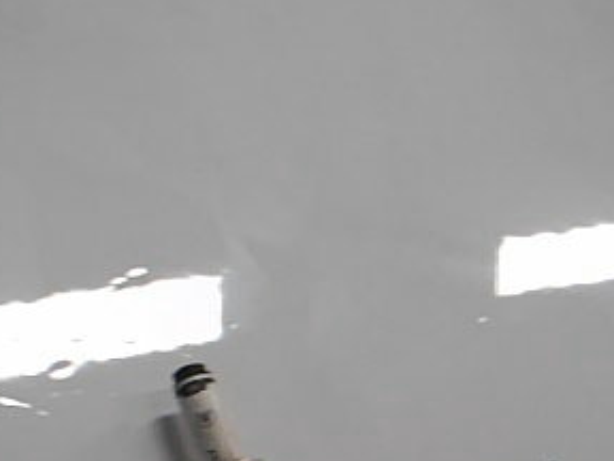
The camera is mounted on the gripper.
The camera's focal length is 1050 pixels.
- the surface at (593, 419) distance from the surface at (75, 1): 304 millimeters.
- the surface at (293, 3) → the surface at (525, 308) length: 197 millimeters.
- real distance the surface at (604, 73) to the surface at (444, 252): 201 millimeters.
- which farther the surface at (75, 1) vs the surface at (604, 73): The surface at (604, 73).
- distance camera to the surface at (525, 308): 500 millimeters.
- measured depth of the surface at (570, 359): 494 millimeters.
